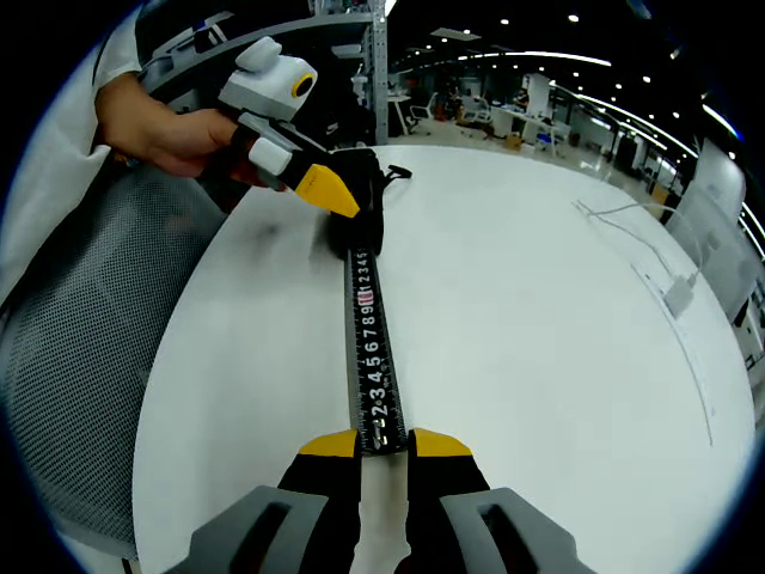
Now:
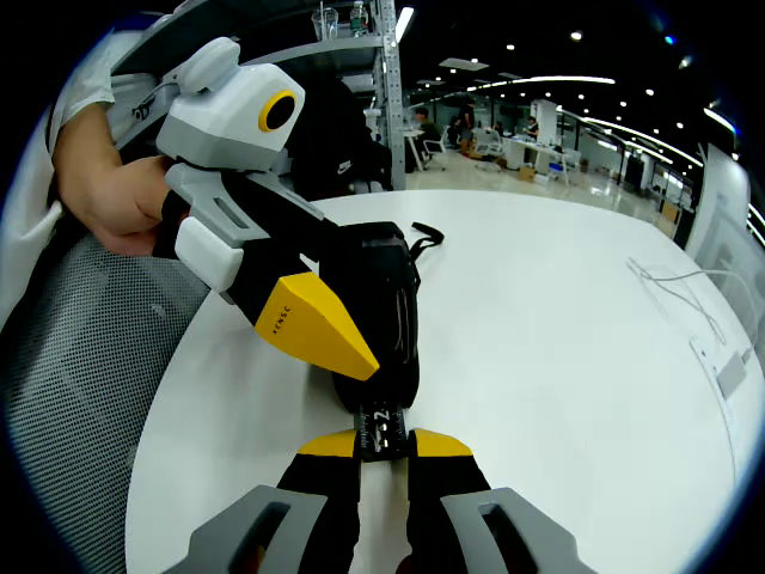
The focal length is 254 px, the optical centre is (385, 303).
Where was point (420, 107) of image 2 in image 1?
[408, 73]
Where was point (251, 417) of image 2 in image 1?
[270, 279]
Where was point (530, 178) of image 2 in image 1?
[516, 147]
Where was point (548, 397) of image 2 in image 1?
[482, 264]
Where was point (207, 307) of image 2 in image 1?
[226, 228]
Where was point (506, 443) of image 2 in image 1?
[449, 284]
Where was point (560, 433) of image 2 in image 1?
[492, 285]
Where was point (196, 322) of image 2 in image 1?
[218, 238]
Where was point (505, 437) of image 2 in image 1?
[448, 280]
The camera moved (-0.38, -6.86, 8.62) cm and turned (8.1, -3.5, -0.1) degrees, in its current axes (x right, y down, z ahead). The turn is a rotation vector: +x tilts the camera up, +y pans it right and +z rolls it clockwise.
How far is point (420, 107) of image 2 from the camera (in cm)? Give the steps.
In image 1: (408, 73)
Lens distortion: too large to triangulate
Depth ≈ 427.7 cm
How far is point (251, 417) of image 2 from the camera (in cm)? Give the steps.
In image 1: (270, 279)
Lens distortion: too large to triangulate
Depth ≈ 14.3 cm
